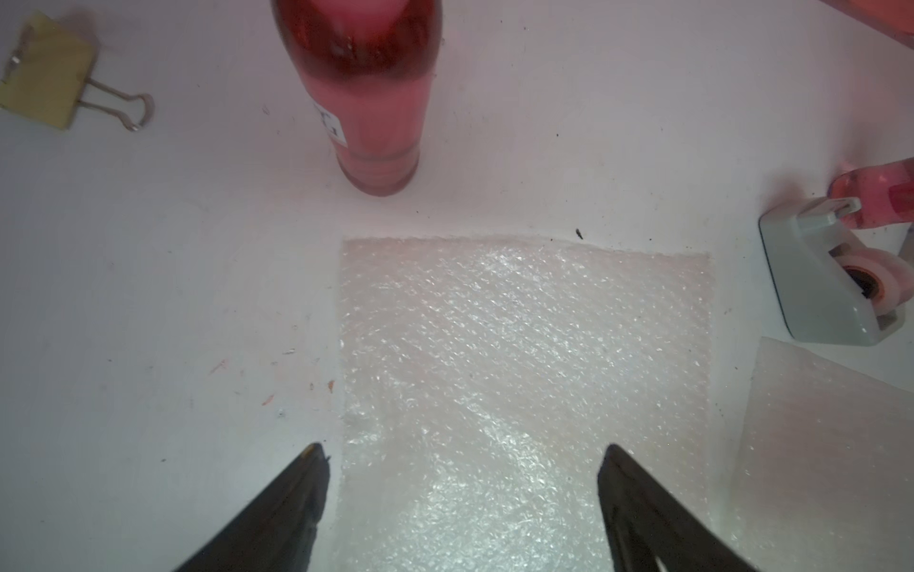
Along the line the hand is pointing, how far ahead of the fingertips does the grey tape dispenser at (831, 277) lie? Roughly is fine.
7in
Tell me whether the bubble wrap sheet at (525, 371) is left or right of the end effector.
Right
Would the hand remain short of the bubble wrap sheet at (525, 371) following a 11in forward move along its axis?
No
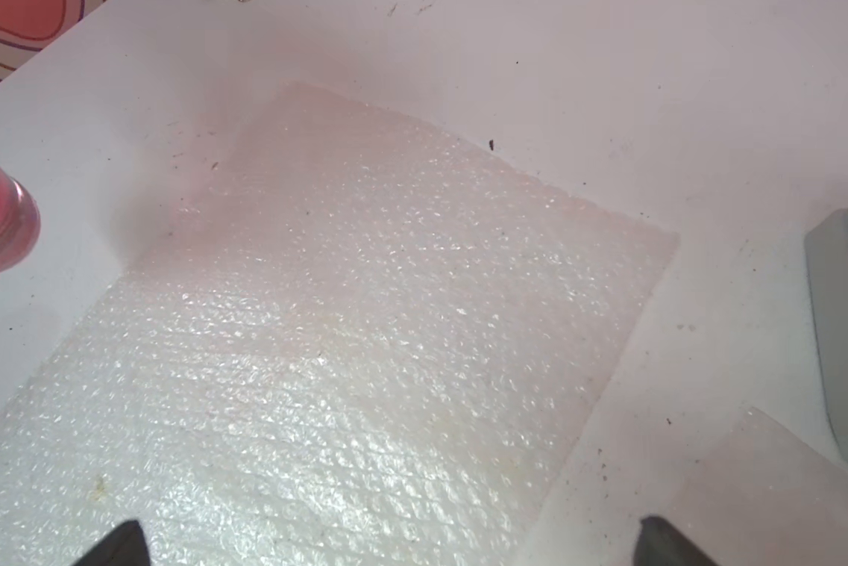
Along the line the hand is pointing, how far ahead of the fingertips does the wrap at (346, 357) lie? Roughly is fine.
7in
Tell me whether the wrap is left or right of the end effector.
Left
